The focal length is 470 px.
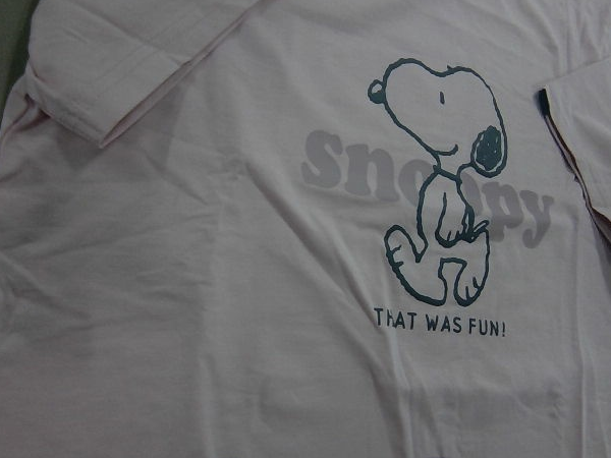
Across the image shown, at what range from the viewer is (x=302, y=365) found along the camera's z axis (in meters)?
0.25

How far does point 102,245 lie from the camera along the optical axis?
21.6 cm

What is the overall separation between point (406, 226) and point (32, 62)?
0.719ft

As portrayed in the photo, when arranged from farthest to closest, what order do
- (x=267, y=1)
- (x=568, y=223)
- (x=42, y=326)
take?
(x=568, y=223) > (x=267, y=1) > (x=42, y=326)

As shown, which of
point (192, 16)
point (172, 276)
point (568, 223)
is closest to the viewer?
point (172, 276)

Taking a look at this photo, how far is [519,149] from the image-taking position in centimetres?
35.7

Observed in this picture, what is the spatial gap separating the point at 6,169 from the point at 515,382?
32.3cm

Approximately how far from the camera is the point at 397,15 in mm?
320

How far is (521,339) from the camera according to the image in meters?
0.33

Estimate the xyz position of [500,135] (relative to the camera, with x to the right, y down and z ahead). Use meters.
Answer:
(0.143, -0.068, 0.349)

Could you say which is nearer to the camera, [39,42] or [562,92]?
[39,42]

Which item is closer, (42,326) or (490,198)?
(42,326)

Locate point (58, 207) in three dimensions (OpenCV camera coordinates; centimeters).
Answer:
(-11.1, -1.0, 21.1)

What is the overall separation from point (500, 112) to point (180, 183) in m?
0.25

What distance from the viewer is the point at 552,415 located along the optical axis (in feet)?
1.09

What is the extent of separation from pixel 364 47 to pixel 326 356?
7.60 inches

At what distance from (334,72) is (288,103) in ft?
0.13

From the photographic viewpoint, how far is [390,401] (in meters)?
0.28

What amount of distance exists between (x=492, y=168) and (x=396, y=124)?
8.5cm

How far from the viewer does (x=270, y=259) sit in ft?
0.83

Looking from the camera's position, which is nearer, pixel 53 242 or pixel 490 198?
pixel 53 242

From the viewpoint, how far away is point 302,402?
9.88 inches

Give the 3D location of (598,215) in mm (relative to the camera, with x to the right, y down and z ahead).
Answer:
(237, -11, 386)
